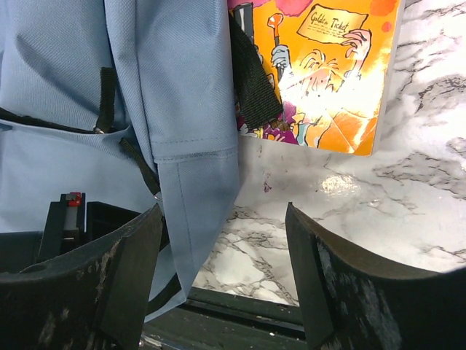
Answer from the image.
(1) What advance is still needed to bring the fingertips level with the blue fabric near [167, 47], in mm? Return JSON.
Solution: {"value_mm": 97}
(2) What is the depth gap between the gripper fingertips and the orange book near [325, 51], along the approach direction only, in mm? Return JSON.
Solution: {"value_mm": 76}
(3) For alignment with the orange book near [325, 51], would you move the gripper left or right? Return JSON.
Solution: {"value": "right"}
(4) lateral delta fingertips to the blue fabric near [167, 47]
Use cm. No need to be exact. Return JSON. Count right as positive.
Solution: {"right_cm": -4}
